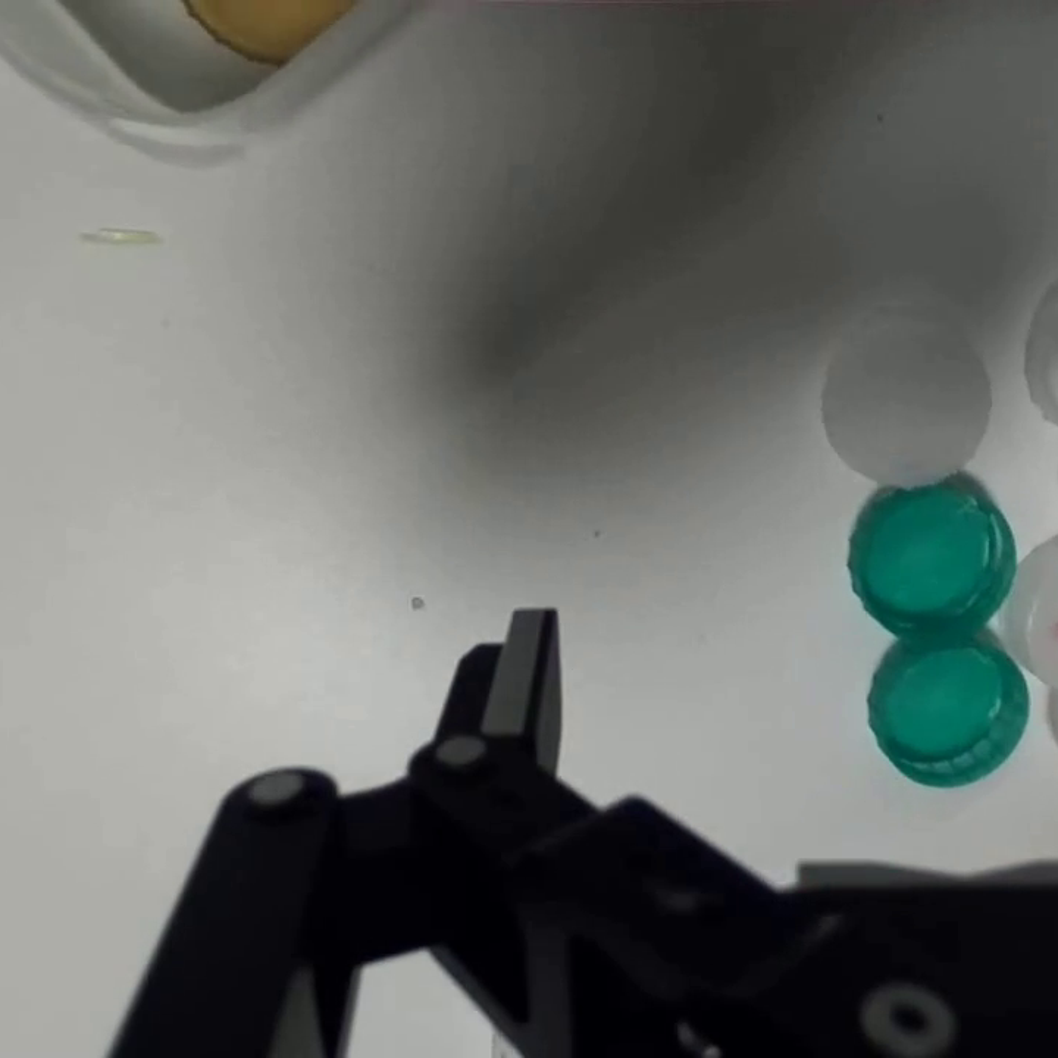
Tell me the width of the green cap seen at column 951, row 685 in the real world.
Probably around 41 millimetres.
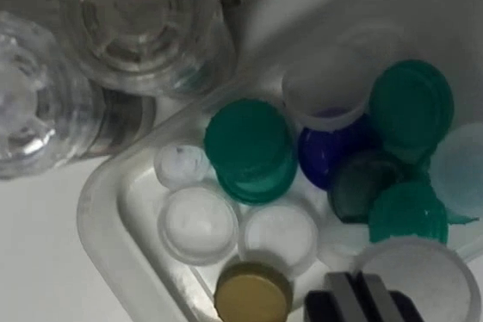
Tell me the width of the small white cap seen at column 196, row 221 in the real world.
Probably around 40 millimetres.
